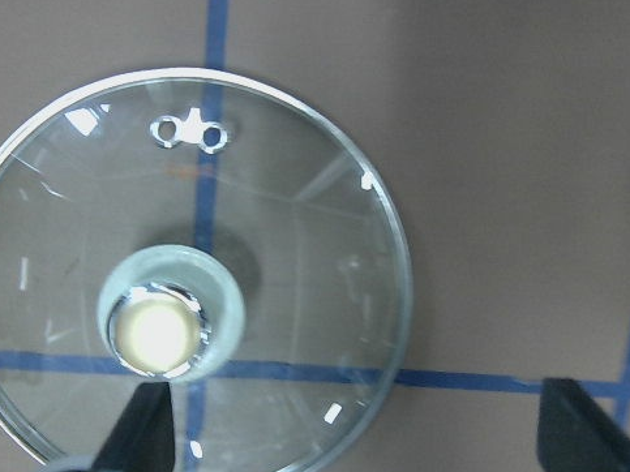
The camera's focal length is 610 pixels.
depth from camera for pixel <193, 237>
32.0 cm

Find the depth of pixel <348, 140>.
31.3 cm

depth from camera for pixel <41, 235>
31.8 cm

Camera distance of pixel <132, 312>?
25.9 cm

